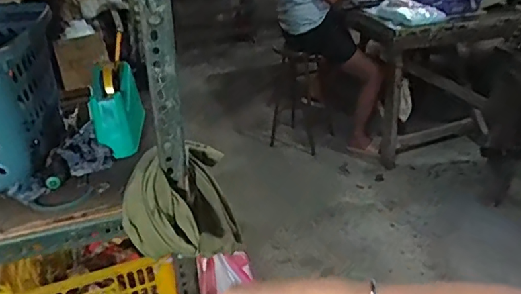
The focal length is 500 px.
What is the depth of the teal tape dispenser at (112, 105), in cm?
84.3
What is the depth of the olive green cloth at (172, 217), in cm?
75.2
